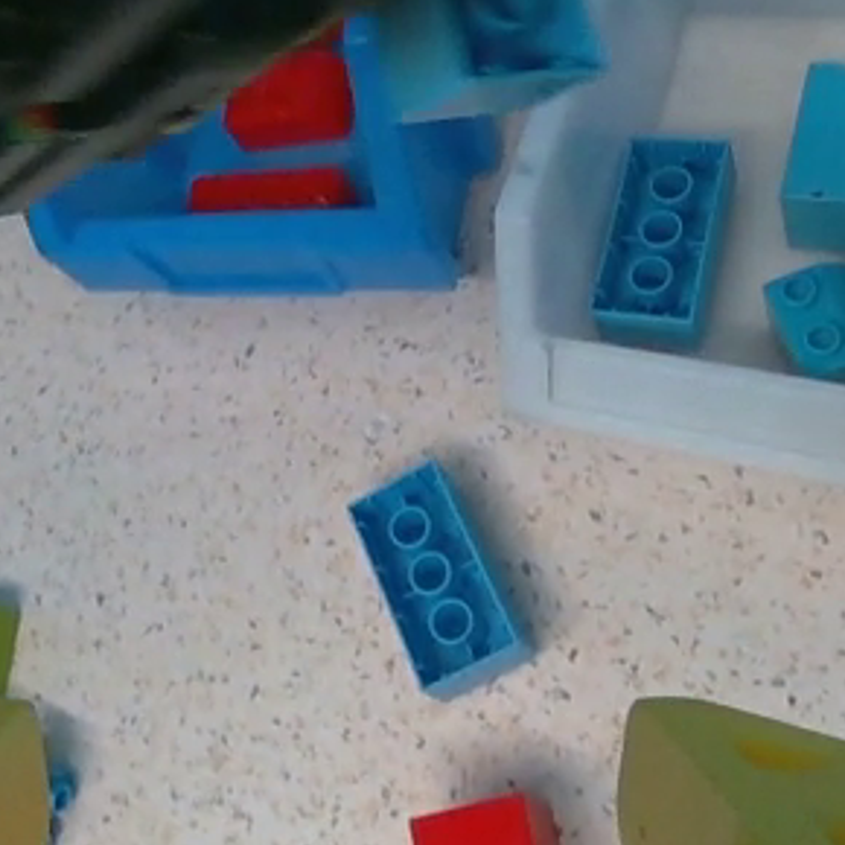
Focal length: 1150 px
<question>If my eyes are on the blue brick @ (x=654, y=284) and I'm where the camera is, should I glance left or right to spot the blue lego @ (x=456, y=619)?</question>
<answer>left</answer>
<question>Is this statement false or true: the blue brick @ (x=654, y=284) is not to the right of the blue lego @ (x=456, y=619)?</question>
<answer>false</answer>
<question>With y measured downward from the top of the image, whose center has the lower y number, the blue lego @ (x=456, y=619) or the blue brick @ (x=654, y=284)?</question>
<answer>the blue brick</answer>
